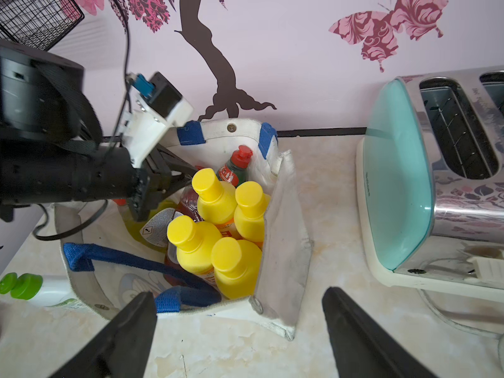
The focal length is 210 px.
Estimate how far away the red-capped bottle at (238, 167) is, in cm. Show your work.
Physical size ≈ 3.7 cm
Edges: (229, 159), (247, 174)
Size in the image = √((247 − 229)² + (174 − 159)²) = 23 px
Depth = focal length × physical size ÷ size in the image = 210 × 3.7 ÷ 23 = 33.8 cm
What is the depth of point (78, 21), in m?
0.41
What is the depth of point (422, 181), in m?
0.22
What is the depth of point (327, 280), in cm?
36.1
